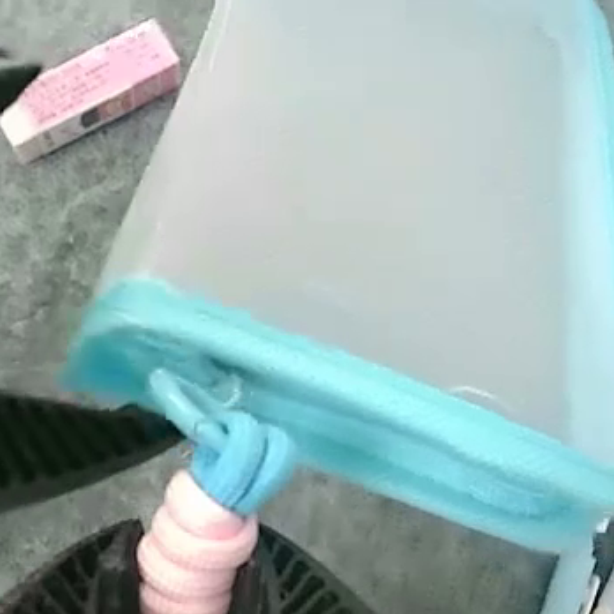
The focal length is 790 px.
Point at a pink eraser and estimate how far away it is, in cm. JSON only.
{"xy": [92, 83], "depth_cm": 25.4}
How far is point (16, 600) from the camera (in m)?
0.11
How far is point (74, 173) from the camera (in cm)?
26.3
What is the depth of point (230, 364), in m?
0.16
